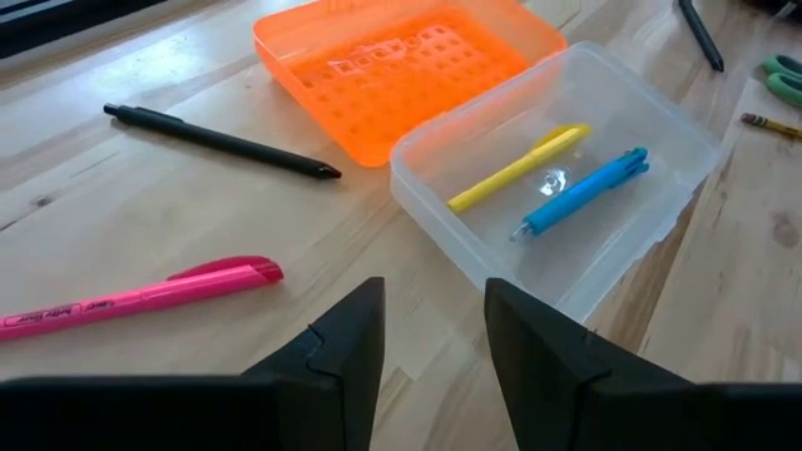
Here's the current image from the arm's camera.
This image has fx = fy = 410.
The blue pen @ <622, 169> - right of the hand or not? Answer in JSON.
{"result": true}

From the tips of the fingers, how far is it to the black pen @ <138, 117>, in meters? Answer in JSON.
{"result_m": 0.228}

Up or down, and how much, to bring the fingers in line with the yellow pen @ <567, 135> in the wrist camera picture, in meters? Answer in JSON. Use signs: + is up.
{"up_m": 0.019}

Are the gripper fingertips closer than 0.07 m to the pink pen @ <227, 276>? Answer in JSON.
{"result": false}

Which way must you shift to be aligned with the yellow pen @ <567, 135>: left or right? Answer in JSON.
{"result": "right"}

